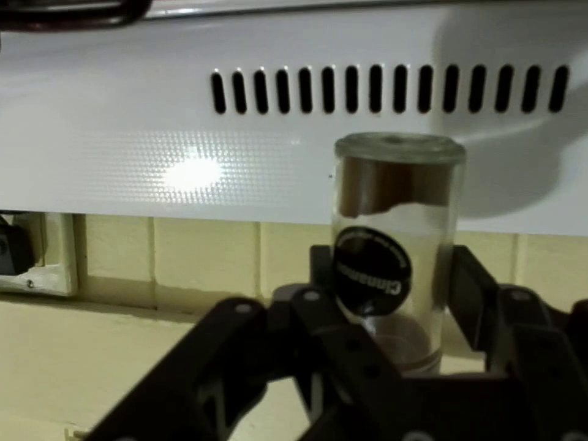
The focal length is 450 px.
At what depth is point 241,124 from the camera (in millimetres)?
223

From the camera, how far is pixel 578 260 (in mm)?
257

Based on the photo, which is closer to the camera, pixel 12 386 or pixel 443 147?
pixel 443 147

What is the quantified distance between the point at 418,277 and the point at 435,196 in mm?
26

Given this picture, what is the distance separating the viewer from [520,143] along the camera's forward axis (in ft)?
0.650

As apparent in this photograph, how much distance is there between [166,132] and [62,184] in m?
0.080

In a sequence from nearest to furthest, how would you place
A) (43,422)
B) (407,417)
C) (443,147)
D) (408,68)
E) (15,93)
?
(407,417) → (443,147) → (408,68) → (15,93) → (43,422)

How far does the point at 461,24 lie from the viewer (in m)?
0.183

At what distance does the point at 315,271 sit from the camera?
14.5 centimetres

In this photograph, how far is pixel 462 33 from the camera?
184mm

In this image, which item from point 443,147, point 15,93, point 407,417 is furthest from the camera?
point 15,93

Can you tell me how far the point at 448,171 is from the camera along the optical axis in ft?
0.436

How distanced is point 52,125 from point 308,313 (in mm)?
208

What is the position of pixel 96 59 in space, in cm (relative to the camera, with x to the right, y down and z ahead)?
(-9.9, -8.1, 22.9)

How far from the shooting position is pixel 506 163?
204mm

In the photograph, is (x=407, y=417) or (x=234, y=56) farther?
(x=234, y=56)

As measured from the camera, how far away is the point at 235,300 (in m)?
0.119

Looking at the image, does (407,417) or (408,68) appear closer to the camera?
(407,417)

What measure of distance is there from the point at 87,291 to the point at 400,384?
32.6 centimetres

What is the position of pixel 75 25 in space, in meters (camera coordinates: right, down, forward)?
(-0.067, -0.060, 0.141)

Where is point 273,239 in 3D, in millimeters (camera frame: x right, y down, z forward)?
(-14, 13, 305)

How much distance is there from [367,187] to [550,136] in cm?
11.1

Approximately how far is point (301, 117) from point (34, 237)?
0.245 metres
